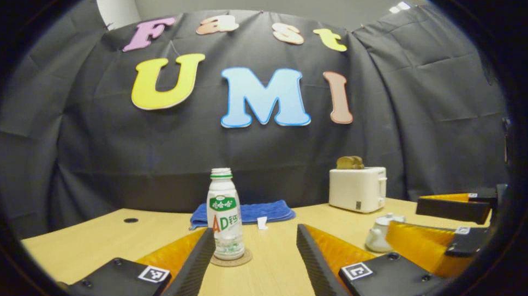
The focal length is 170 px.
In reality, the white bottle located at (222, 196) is 6.1 cm wide.
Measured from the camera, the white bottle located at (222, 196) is 29.3 cm away.
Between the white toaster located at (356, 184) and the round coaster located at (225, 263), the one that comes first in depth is the round coaster.
